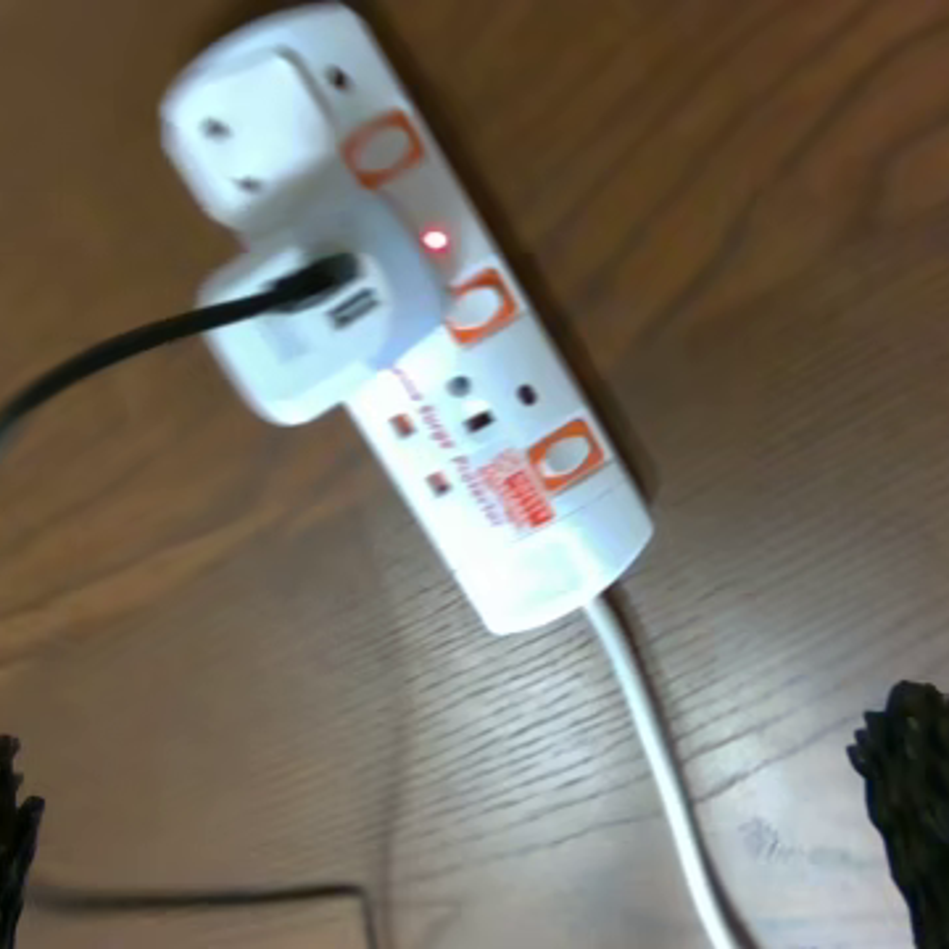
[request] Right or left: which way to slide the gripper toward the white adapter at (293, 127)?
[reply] left
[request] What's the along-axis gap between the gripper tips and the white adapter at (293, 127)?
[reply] ~19.6 cm
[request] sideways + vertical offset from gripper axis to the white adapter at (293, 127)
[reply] 3.6 cm to the left; 5.9 cm up
